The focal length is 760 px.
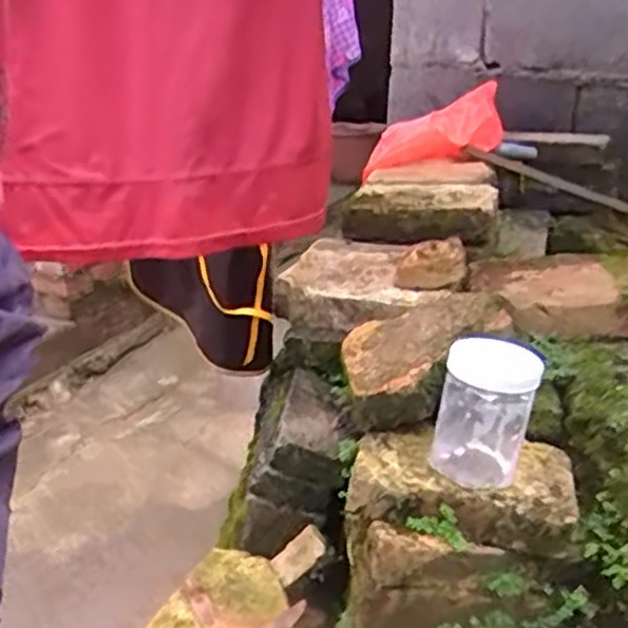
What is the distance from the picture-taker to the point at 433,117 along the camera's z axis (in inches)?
59.20

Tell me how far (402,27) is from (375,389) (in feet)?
3.92

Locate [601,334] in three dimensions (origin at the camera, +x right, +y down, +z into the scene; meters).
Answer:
(0.357, 0.025, 0.947)

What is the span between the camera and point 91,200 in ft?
2.29

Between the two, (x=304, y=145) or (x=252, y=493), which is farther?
(x=252, y=493)

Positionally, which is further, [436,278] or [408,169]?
[408,169]

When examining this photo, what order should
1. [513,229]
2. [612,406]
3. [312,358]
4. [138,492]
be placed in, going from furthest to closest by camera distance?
[138,492], [513,229], [312,358], [612,406]

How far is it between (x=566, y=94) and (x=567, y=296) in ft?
2.71

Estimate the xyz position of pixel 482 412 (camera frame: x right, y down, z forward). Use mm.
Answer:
(175, 102, 787)

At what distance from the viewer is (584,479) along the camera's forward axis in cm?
79.9

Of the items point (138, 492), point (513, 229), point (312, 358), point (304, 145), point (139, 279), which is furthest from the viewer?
point (138, 492)

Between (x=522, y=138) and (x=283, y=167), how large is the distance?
0.99 meters

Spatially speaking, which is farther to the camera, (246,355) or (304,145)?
(246,355)

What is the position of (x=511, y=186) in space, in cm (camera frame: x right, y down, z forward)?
(37.4, -24.2, 144.9)

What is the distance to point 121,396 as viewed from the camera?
2064 mm

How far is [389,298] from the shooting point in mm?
973

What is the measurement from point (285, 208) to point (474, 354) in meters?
0.23

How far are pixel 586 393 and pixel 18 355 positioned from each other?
0.66 m

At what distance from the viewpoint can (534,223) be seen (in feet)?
4.49

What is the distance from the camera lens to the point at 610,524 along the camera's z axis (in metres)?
0.72

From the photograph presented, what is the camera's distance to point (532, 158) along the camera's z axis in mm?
1506

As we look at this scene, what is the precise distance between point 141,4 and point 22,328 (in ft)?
1.33

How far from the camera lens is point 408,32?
5.695 feet
